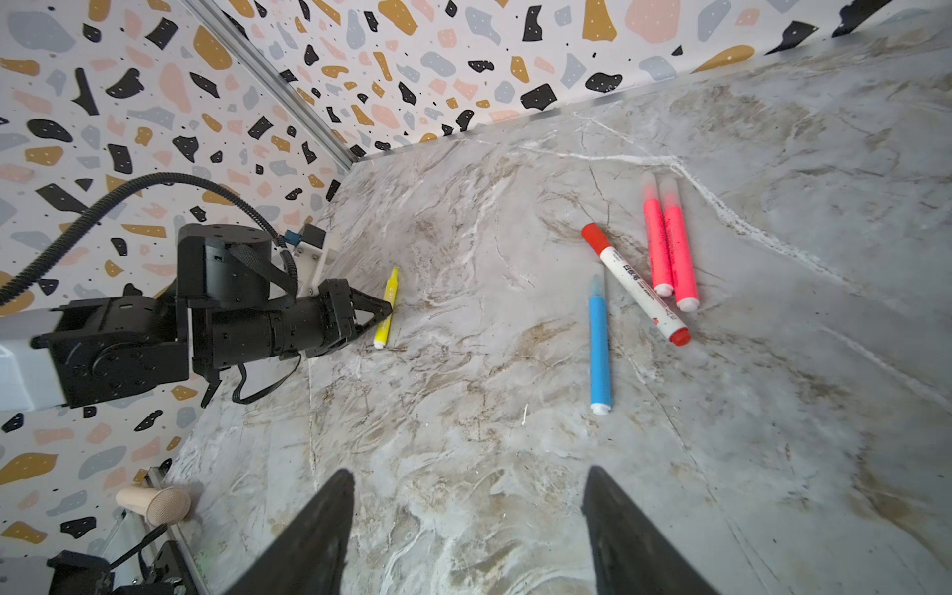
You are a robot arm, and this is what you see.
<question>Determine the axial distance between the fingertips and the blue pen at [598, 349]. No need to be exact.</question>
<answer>~7 inches</answer>
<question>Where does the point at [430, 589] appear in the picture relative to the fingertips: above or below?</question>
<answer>Below</answer>
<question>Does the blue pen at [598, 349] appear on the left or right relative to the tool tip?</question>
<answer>Right</answer>
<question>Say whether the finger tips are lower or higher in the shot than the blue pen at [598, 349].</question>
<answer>Lower</answer>
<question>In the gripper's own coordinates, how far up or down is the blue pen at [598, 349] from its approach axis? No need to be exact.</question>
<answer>3 inches down</answer>
